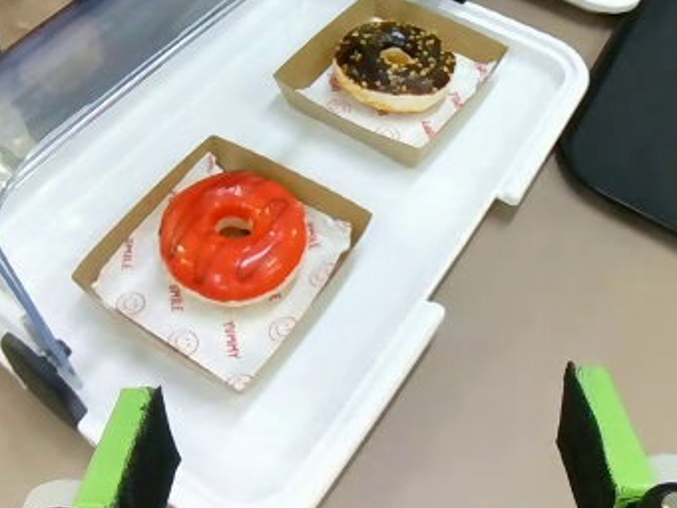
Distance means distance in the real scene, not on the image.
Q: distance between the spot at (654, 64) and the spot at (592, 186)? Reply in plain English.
~18.2 centimeters
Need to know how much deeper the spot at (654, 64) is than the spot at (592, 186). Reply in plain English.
9.3 centimeters.
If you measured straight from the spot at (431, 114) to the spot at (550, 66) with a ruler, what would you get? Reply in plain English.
approx 12.0 centimeters
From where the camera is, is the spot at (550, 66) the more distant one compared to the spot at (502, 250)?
yep
